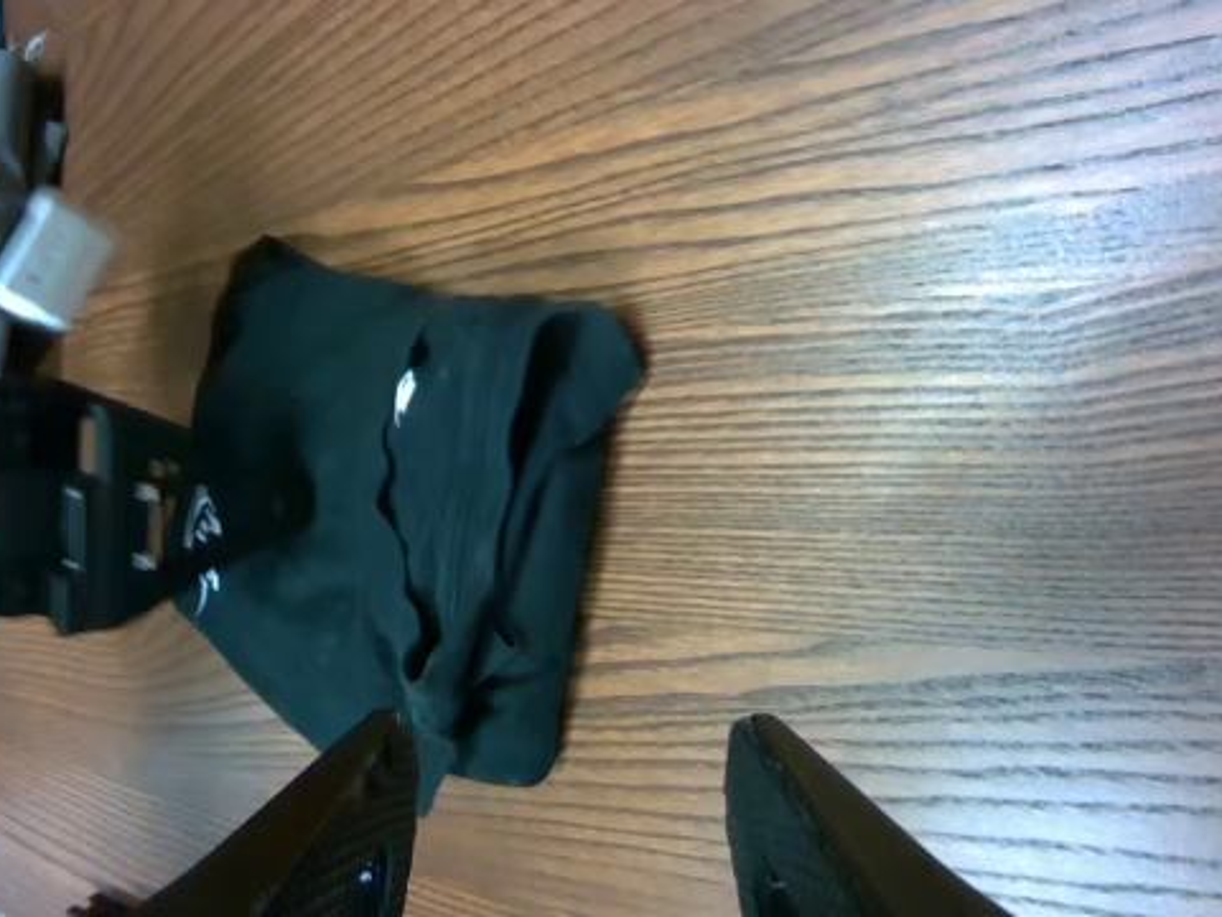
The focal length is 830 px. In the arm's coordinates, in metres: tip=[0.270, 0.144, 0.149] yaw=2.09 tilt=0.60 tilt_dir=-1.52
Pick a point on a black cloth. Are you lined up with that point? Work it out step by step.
Black cloth: at (408, 406)
Spot straight below the gripper: (870, 497)
Error right in the image ≈ -0.137 m
Error up in the image ≈ 0.020 m
Image right, in the arm's axes = (cos(yaw), sin(yaw)) = (cos(2.09), sin(2.09)) = (-0.496, 0.868)
Image up, in the arm's axes = (-sin(yaw), cos(yaw)) = (-0.868, -0.496)
Move = error right × image right + error up × image up = -0.137 × (-0.496, 0.868) + 0.020 × (-0.868, -0.496) = (0.051, -0.129) m
Goal = tip + move = (0.270, 0.144) + (0.051, -0.129) = (0.321, 0.015) m
Distance to move = √(0.051² + (-0.129)²) = 0.139 m
Lined up (within 0.02 m)? 0.139 ≥ 0.02, so no
